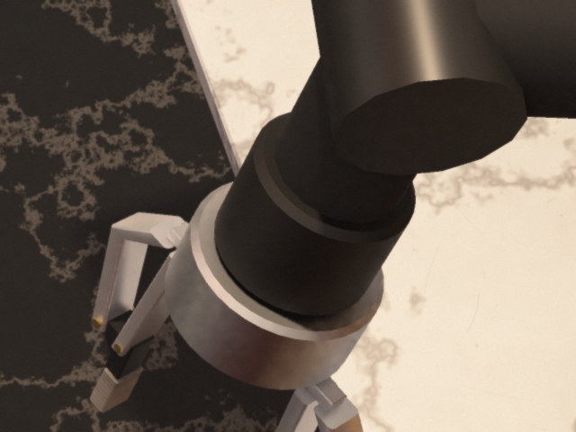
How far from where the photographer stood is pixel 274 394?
191.4 centimetres

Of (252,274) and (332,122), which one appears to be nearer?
(332,122)

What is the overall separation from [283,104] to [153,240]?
43.7 centimetres

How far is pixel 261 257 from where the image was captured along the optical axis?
722 mm

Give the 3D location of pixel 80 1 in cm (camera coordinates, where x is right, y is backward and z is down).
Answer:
(-22.4, -211.0, -23.1)

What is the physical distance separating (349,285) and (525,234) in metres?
0.48

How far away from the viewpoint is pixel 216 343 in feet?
2.45

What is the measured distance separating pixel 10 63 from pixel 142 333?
1278mm

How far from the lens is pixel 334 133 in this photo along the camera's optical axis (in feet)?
2.15

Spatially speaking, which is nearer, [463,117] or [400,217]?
[463,117]

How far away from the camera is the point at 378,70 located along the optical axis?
639mm

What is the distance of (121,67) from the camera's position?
6.805 ft

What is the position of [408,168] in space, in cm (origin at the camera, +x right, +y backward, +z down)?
(4.2, -68.6, -1.7)

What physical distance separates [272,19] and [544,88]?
615mm

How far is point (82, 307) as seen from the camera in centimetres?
195.0

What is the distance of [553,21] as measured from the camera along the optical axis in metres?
0.65

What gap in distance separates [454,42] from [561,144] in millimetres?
592

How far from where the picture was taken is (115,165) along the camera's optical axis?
2.02 m

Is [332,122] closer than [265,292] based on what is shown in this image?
Yes

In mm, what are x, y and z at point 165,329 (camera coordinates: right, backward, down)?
(-122, -1942, 113)

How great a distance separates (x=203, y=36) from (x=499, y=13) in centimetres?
61.3
